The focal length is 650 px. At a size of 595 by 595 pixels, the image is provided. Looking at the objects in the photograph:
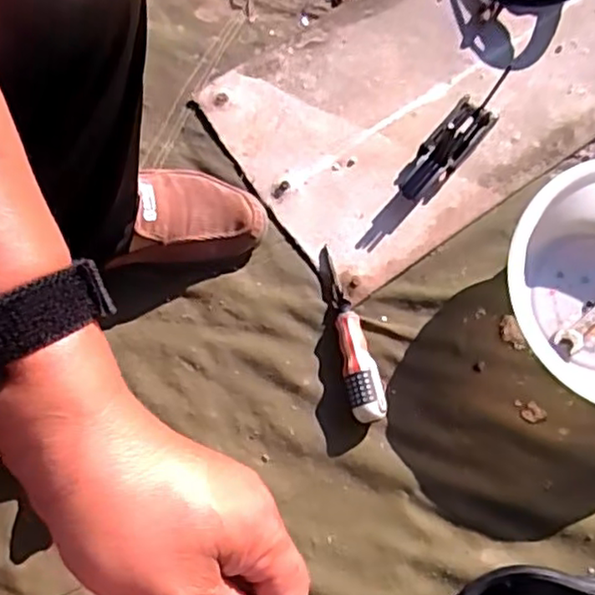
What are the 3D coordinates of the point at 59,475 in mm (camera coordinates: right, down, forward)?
(-82, 61, 211)

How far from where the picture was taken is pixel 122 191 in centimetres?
54.4

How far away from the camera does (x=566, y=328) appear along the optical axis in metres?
0.69

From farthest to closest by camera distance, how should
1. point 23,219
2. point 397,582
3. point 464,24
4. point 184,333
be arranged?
point 464,24
point 184,333
point 397,582
point 23,219

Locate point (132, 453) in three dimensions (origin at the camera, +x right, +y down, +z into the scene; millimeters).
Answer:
(-58, 55, 220)

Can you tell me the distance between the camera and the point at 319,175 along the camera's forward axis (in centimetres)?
73.3

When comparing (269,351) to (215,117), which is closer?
(269,351)

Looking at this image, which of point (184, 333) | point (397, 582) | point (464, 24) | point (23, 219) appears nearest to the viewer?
point (23, 219)

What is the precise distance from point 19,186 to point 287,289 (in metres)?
0.49

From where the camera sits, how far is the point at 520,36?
0.79 metres

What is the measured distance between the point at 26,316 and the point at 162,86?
605 millimetres

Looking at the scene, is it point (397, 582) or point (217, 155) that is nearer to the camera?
point (397, 582)

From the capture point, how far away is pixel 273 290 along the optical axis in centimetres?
69.7

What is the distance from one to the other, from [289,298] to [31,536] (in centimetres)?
36.1

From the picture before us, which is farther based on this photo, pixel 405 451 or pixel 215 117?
pixel 215 117

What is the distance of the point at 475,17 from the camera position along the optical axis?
2.563ft

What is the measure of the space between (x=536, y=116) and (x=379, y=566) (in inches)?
20.35

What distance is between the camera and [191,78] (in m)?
0.76

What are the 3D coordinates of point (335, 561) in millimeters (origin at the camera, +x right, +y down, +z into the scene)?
(38, 264, 624)

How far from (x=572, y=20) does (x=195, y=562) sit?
771 millimetres

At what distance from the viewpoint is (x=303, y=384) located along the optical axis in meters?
0.67

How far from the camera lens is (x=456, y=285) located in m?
0.70

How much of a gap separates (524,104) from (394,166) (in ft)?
0.54
